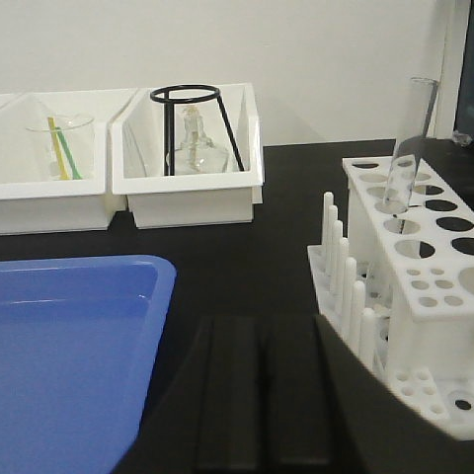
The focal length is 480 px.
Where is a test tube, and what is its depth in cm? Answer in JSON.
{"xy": [422, 94], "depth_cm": 27.8}
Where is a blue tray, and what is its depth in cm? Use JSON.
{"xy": [52, 340], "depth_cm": 37.7}
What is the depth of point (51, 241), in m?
0.522
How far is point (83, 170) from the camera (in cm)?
60.0
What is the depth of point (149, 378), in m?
0.295
